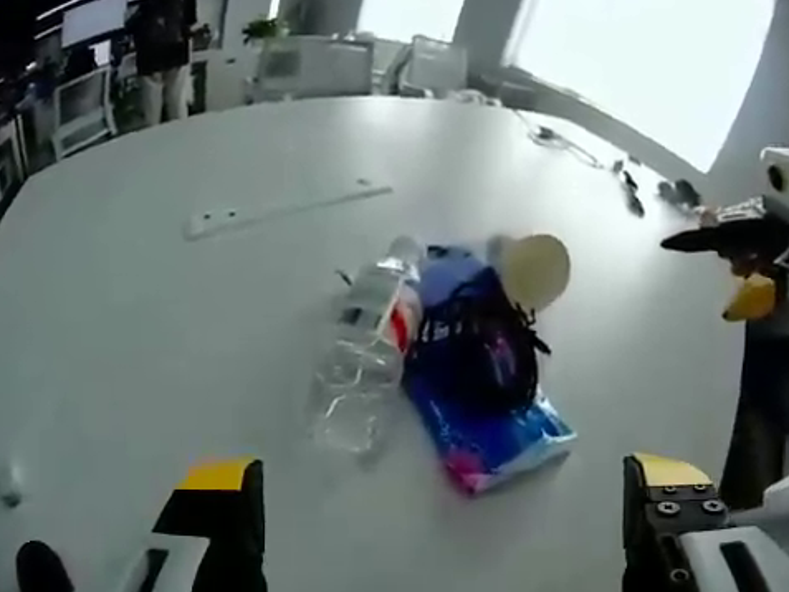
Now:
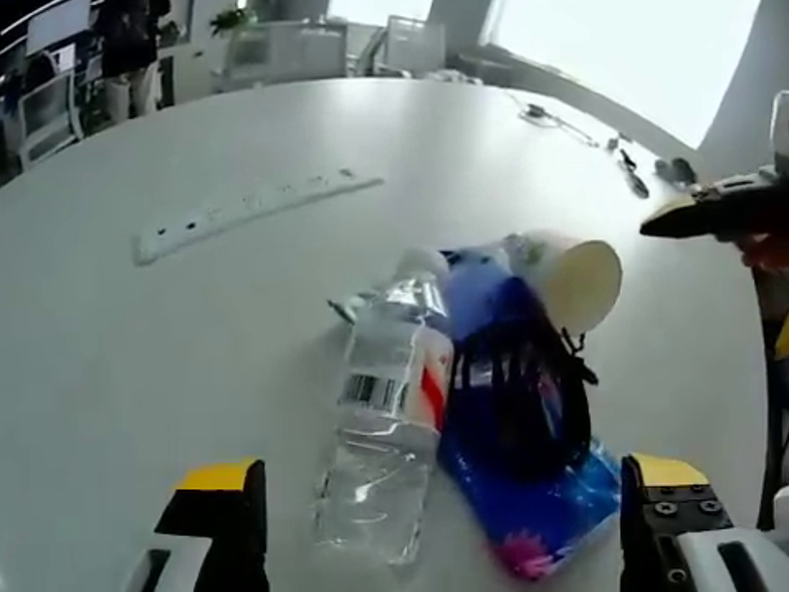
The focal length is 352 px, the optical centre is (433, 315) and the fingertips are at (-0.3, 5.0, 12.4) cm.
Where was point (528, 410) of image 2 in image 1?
[478, 359]
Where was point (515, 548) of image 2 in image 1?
[458, 460]
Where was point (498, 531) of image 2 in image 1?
[445, 445]
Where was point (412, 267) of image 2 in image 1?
[401, 248]
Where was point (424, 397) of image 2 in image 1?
[392, 327]
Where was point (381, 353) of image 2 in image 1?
[365, 294]
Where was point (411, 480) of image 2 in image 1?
[376, 395]
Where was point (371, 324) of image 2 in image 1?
[361, 278]
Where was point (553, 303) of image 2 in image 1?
[509, 284]
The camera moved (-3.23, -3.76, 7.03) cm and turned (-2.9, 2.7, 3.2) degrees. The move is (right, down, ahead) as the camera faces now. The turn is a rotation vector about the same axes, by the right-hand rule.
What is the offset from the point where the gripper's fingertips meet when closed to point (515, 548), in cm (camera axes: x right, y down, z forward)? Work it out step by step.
In image 1: (458, 460)
Lens distortion: too large to triangulate
Depth ≈ 15.2 cm
Right of the camera ≈ 4.3 cm
Down from the camera ≈ 12.2 cm
Offset = (right, down, depth) − fingertips = (4.3, 12.2, 15.2) − (-0.3, 5.0, 12.4) = (4.6, 7.2, 2.8) cm
Between the fingers? no
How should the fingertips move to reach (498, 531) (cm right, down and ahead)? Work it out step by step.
In image 1: (445, 445)
Lens distortion: too large to triangulate
Depth ≈ 15.9 cm
Right of the camera ≈ 3.4 cm
Down from the camera ≈ 11.5 cm
Offset = (right, down, depth) − fingertips = (3.4, 11.5, 15.9) − (-0.3, 5.0, 12.4) = (3.7, 6.5, 3.5) cm
Between the fingers? no
